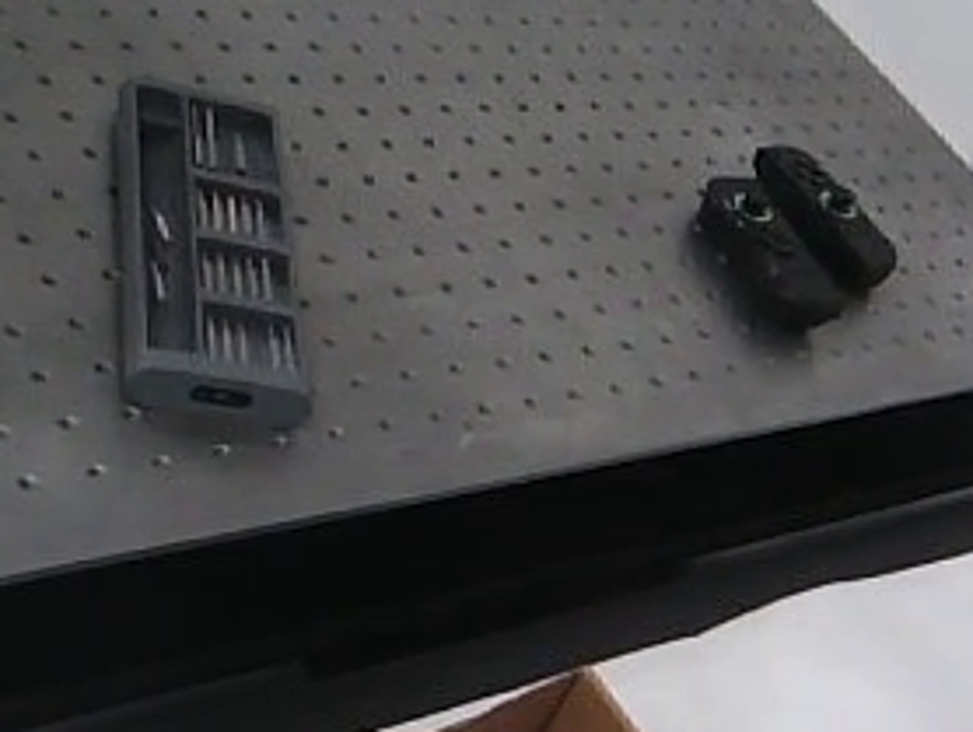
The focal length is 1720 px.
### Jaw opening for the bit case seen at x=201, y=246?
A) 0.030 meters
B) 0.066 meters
B

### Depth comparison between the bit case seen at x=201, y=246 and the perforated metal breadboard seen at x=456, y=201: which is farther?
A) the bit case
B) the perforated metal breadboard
B

